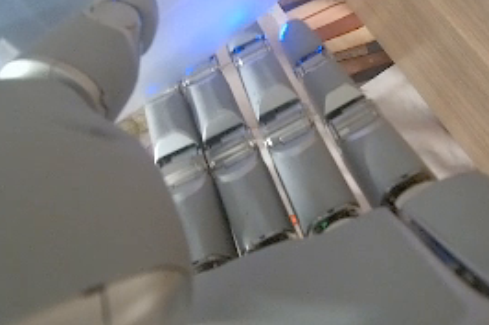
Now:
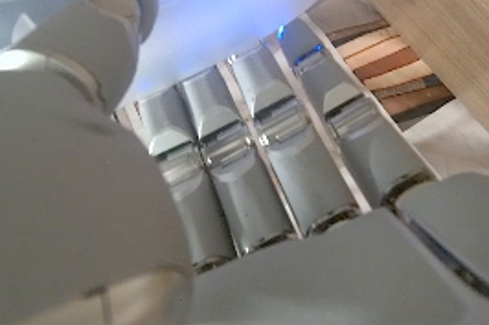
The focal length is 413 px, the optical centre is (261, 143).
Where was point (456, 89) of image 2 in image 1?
[395, 56]
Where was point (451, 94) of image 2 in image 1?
[390, 60]
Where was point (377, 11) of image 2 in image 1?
out of view
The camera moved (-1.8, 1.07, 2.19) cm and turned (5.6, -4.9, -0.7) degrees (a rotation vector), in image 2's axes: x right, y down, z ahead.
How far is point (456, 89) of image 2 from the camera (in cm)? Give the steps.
In image 1: (395, 56)
Lens distortion: small, but non-square pixels can throw off triangulation
Depth by eye ≈ 48.9 cm
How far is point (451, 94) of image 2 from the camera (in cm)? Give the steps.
In image 1: (390, 60)
Lens distortion: small, but non-square pixels can throw off triangulation
Depth by eye ≈ 50.9 cm
